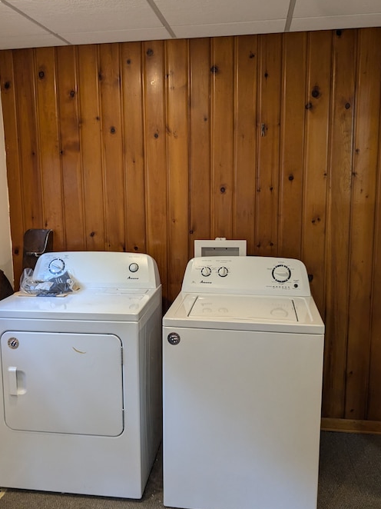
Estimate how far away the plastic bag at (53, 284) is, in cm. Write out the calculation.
Opposite edges: (20, 282), (79, 287)
Real size: about 31.1 cm
Size in the image = sqrt((79 - 20)^2 + (287 - 282)^2) = 59 px
Focal length: about 520 px
Distance = focal length * real size / size in the image = 520 * 31.1 / 59 = 274.1 cm
